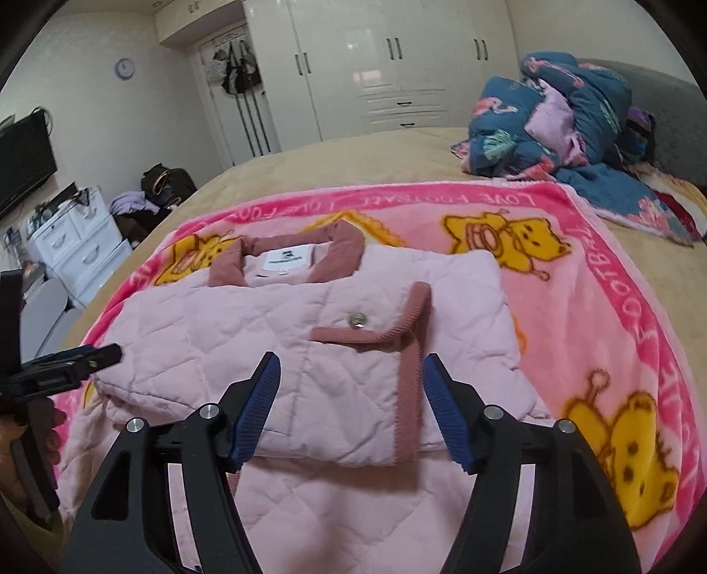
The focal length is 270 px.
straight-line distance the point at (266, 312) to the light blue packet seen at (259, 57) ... No light blue packet visible.
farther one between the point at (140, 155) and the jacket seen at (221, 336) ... The point at (140, 155).
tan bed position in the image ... (354, 159)
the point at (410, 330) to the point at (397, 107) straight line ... 249.7 cm.
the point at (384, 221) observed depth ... 47.7 cm.
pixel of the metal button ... (357, 320)
